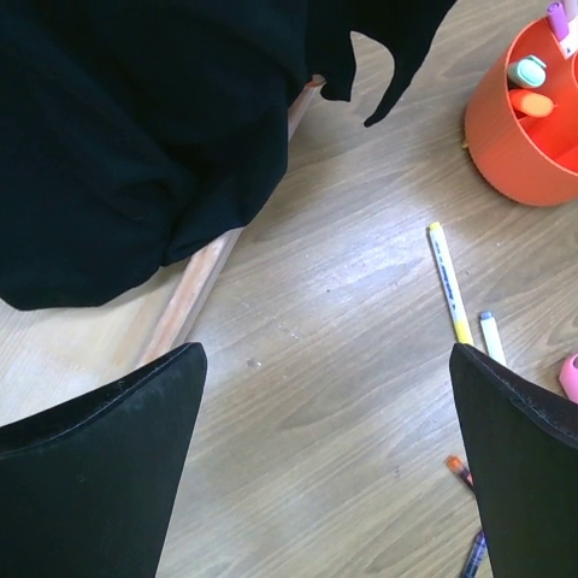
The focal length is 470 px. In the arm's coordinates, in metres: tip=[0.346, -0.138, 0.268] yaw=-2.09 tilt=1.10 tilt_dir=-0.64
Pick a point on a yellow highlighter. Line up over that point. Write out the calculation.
Yellow highlighter: at (437, 240)
Where the gripper would land: (268, 380)
Error right in the picture ~ 0.149 m
Error up in the picture ~ 0.127 m
Picture right, in the arm's axes = (cos(yaw), sin(yaw)) = (cos(-2.09), sin(-2.09)) = (-0.496, -0.868)
Picture up, in the arm's axes = (-sin(yaw), cos(yaw)) = (0.868, -0.496)
Move = error right * picture right + error up * picture up = 0.149 * (-0.496, -0.868) + 0.127 * (0.868, -0.496) = (0.036, -0.192) m
New position = tip + move = (0.346, -0.138) + (0.036, -0.192) = (0.382, -0.330) m
Length of the move = sqrt(0.036**2 + (-0.192)**2) = 0.195 m
Lined up already (within 0.02 m)? 0.195 >= 0.02, so no
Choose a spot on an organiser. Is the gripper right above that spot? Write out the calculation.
Organiser: at (548, 161)
Where the gripper would land: (268, 380)
Error right in the picture ~ 0.207 m
Error up in the picture ~ 0.168 m
Picture right, in the arm's axes = (cos(yaw), sin(yaw)) = (cos(-2.09), sin(-2.09)) = (-0.496, -0.868)
Picture up, in the arm's axes = (-sin(yaw), cos(yaw)) = (0.868, -0.496)
Move = error right * picture right + error up * picture up = 0.207 * (-0.496, -0.868) + 0.168 * (0.868, -0.496) = (0.043, -0.263) m
New position = tip + move = (0.346, -0.138) + (0.043, -0.263) = (0.389, -0.401) m
Length of the move = sqrt(0.043**2 + (-0.263)**2) = 0.266 m
Lined up (within 0.02 m)? 0.266 >= 0.02, so no
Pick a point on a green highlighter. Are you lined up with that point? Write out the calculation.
Green highlighter: at (526, 72)
Where the gripper would land: (268, 380)
Error right in the picture ~ 0.170 m
Error up in the picture ~ 0.218 m
Picture right, in the arm's axes = (cos(yaw), sin(yaw)) = (cos(-2.09), sin(-2.09)) = (-0.496, -0.868)
Picture up, in the arm's axes = (-sin(yaw), cos(yaw)) = (0.868, -0.496)
Move = error right * picture right + error up * picture up = 0.170 * (-0.496, -0.868) + 0.218 * (0.868, -0.496) = (0.105, -0.256) m
New position = tip + move = (0.346, -0.138) + (0.105, -0.256) = (0.451, -0.394) m
Length of the move = sqrt(0.105**2 + (-0.256)**2) = 0.277 m
Lined up (within 0.02 m)? 0.277 >= 0.02, so no
